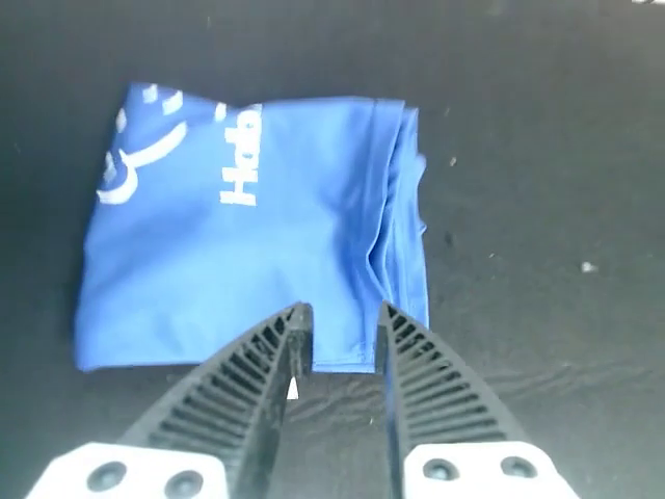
### Which is at a greater distance from the camera, the spot at pixel x=320, y=444 or the spot at pixel x=504, y=481? Return JSON.
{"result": "spot at pixel x=320, y=444"}

### What's the straight distance from the blue shirt at x=240, y=248 over to the spot at pixel x=231, y=125 in inches? Round it. Return JSON.
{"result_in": 3}

### I'd like to know which is nearer the camera: the spot at pixel x=137, y=180 or the spot at pixel x=614, y=35. Return JSON.
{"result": "spot at pixel x=137, y=180"}

### Estimate the distance between the camera and the blue shirt at x=240, y=248. Use inches. Round it. Return JSON.
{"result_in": 10}

### please estimate depth for the spot at pixel x=231, y=125
Use inches. Round it. Return JSON.
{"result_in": 11}

### What is the depth value of the spot at pixel x=19, y=257 in inches? Round it. Return JSON.
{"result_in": 10}

